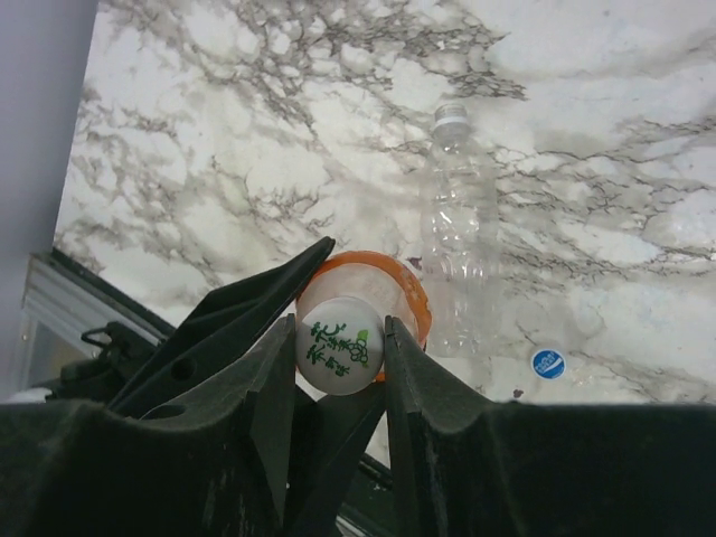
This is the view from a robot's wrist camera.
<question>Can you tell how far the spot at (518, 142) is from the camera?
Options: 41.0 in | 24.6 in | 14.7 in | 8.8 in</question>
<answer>14.7 in</answer>
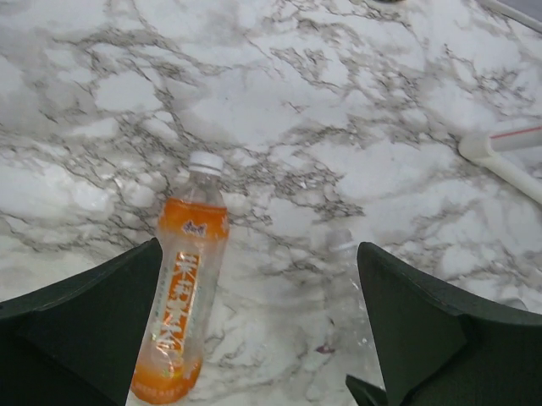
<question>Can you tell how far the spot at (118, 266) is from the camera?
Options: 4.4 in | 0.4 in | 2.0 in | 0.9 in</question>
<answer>4.4 in</answer>
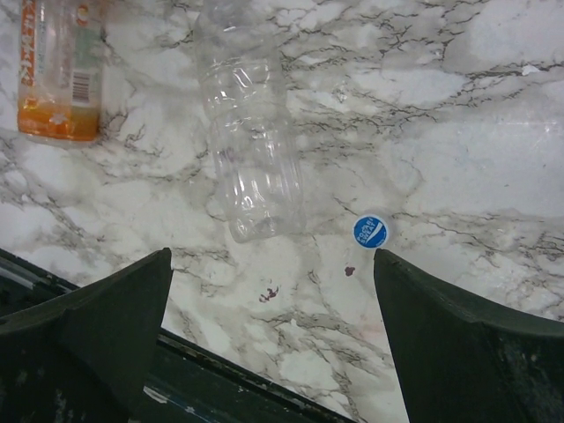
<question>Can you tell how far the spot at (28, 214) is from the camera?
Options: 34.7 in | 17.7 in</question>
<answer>17.7 in</answer>
